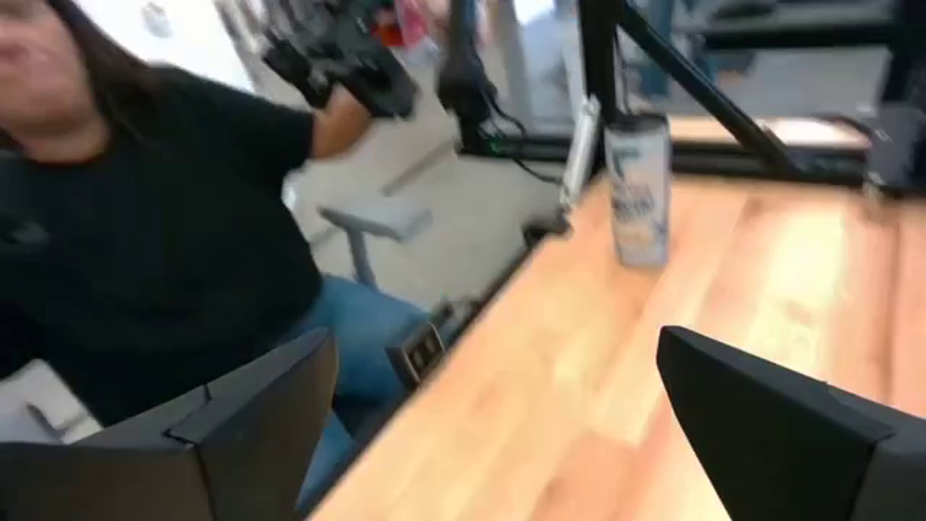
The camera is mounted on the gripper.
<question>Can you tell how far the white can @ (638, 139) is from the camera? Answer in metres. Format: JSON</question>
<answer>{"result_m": 0.423}</answer>
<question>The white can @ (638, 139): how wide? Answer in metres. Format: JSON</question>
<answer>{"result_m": 0.053}</answer>
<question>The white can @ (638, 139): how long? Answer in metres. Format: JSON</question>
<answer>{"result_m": 0.155}</answer>
